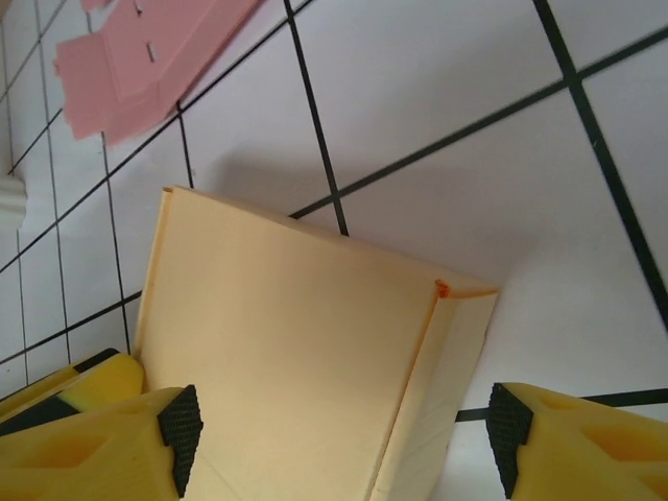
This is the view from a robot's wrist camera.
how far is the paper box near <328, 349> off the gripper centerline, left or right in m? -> Left by 0.004 meters.
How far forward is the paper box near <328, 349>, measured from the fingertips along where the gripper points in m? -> Approximately 0.039 meters.
